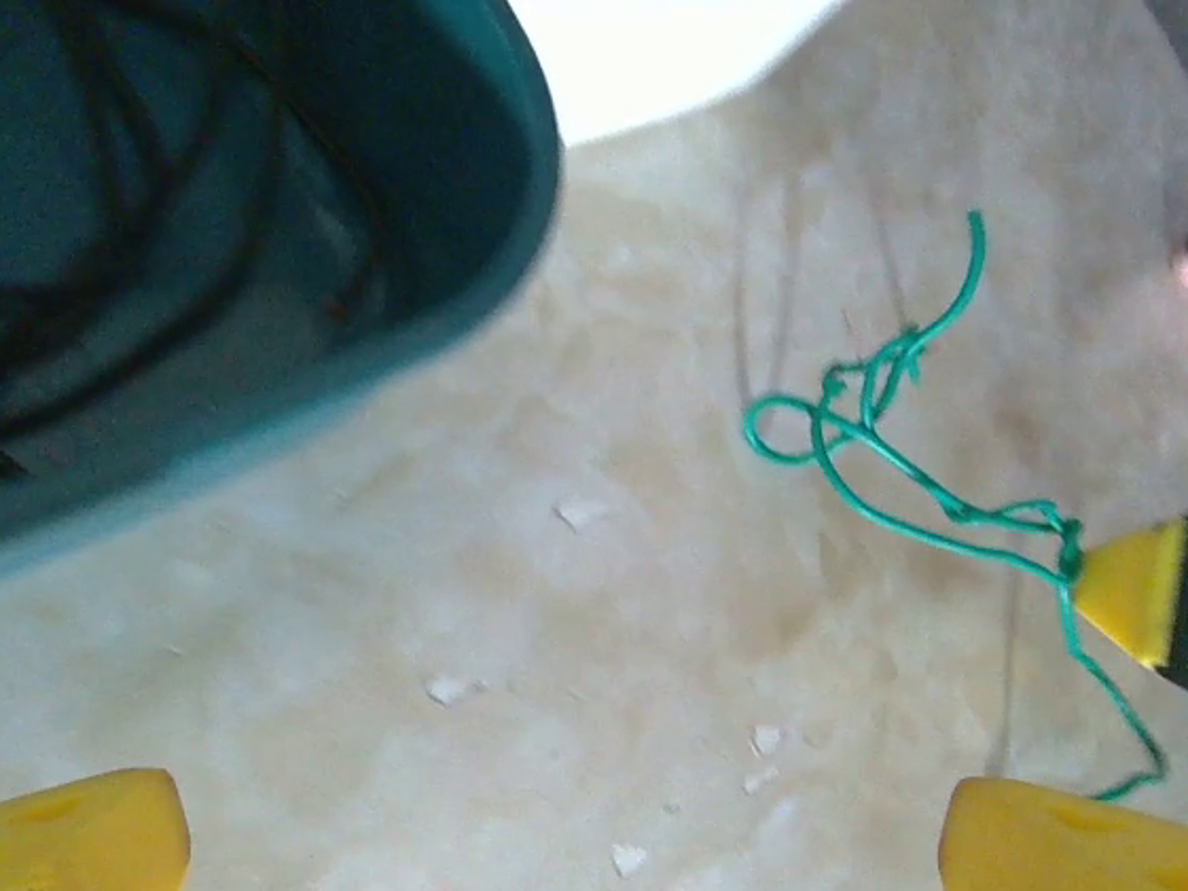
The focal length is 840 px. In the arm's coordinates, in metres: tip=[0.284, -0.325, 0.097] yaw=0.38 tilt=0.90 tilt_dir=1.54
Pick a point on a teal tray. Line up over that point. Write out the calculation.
Teal tray: at (445, 235)
Spot straight below the gripper: (375, 814)
Offset right in the image: about -0.004 m
Offset up in the image: about 0.109 m
Image right, in the arm's axes = (cos(yaw), sin(yaw)) = (cos(0.38), sin(0.38)) = (0.929, 0.371)
Image up, in the arm's axes = (-sin(yaw), cos(yaw)) = (-0.371, 0.929)
Move = offset right * image right + offset up * image up = -0.004 * (0.929, 0.371) + 0.109 * (-0.371, 0.929) = (-0.044, 0.100) m
New position = tip + move = (0.284, -0.325) + (-0.044, 0.100) = (0.240, -0.225) m
Length of the move = sqrt((-0.044)^2 + 0.100^2) = 0.109 m
Lined up already (within 0.02 m)? 0.109 >= 0.02, so no
